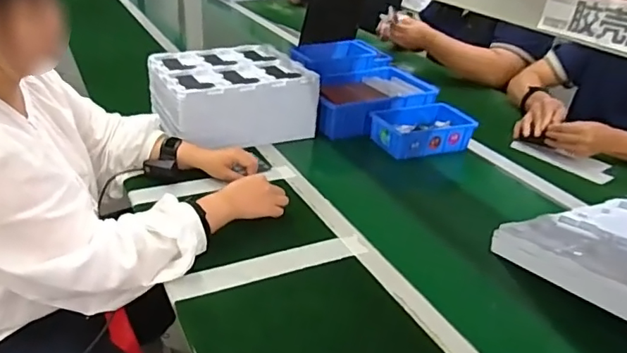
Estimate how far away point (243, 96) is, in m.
1.11
